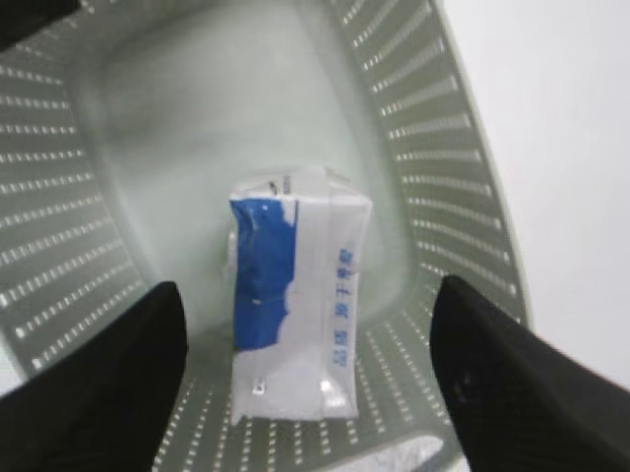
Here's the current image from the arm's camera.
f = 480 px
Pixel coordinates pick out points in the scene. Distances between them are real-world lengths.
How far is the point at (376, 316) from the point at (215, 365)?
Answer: ~0.115 metres
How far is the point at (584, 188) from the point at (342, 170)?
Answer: ~0.170 metres
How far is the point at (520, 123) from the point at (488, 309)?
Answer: ~0.261 metres
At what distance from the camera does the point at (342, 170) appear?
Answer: ~0.318 metres
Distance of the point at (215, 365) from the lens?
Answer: ~0.330 metres
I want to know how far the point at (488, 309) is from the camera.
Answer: ~0.102 metres
